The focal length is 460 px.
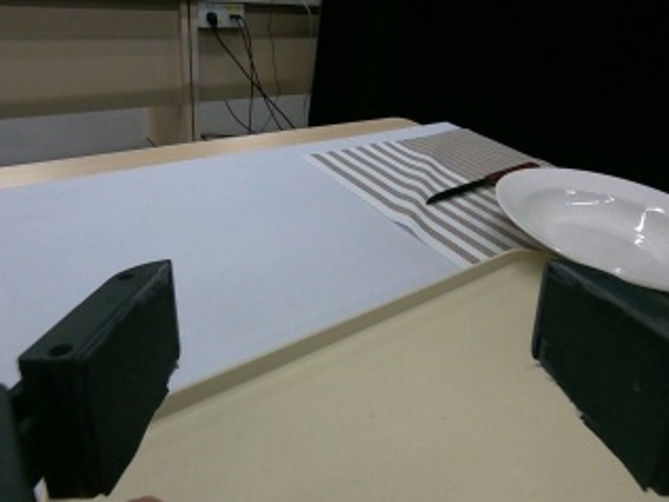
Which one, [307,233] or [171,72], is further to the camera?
[171,72]

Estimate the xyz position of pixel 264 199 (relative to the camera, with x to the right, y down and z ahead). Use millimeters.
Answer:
(-68, -51, 448)

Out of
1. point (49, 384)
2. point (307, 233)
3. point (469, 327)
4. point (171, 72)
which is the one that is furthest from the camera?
point (171, 72)

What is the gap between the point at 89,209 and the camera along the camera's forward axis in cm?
39.2

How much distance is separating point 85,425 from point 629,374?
0.08 m

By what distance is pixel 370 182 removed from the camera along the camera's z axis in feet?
1.66

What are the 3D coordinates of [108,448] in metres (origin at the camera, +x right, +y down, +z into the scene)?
(-0.034, 0.029, 0.067)

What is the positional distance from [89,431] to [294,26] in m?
1.99

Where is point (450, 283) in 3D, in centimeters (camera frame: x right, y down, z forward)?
(8.8, 2.5, 35.1)

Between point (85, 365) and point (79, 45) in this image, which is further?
point (79, 45)

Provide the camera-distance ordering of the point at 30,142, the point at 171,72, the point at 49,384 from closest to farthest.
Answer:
the point at 49,384 < the point at 171,72 < the point at 30,142

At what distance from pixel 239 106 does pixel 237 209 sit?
1.64m

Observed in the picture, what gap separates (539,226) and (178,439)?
358 mm

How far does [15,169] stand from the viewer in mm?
455

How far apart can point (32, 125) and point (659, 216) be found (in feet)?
6.69

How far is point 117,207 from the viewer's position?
40.2 cm

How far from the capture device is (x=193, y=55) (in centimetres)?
163.7

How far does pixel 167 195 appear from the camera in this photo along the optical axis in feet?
1.42

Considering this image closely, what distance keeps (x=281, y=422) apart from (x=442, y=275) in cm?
19.3

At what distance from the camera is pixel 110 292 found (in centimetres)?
7.8

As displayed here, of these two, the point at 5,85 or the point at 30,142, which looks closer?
the point at 5,85

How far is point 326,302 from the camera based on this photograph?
33.0cm

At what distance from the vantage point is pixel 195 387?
240 mm
